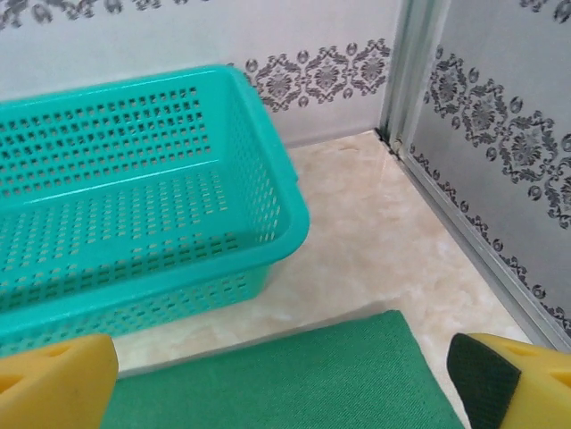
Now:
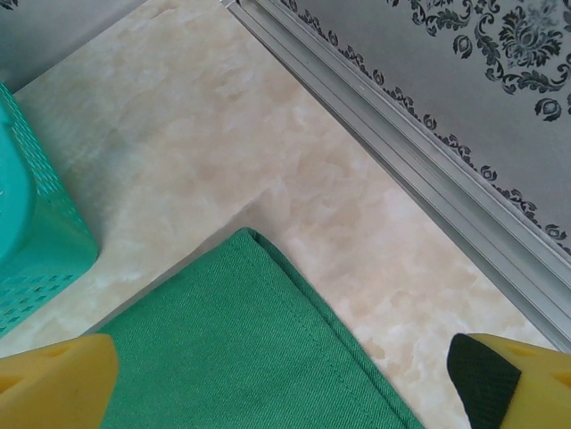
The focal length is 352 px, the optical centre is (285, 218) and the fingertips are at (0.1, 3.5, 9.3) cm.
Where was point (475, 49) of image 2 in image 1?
out of view
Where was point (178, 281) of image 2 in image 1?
[335, 331]
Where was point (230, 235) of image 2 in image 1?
[382, 312]
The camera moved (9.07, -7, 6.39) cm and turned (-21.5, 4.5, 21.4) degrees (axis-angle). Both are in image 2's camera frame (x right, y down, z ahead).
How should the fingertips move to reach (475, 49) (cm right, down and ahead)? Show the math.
In image 1: out of view, so can't triangulate
Depth by eye ≈ 19.8 cm
Right of the camera ≈ 10.9 cm
Down from the camera ≈ -9.6 cm
From the fingertips = (right, down, depth) − fingertips = (10.9, -9.6, 19.8) − (0.1, 3.5, 9.3) = (10.8, -13.1, 10.5) cm
Between the fingers? no
